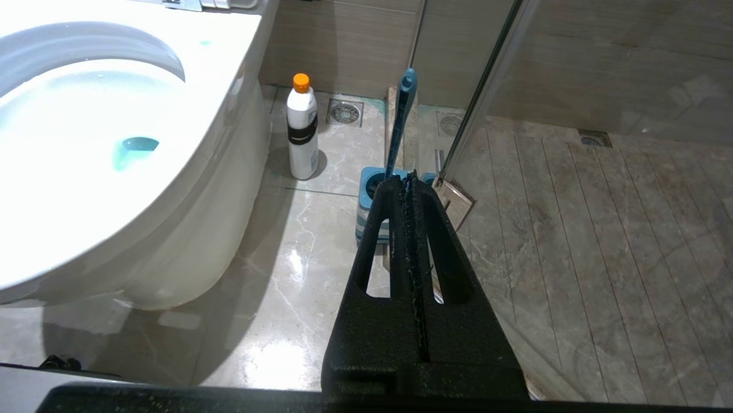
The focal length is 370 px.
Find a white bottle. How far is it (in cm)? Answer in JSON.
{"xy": [301, 98], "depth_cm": 66.3}
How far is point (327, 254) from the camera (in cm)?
75.7
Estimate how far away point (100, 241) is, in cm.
34.0
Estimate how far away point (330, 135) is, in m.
0.924
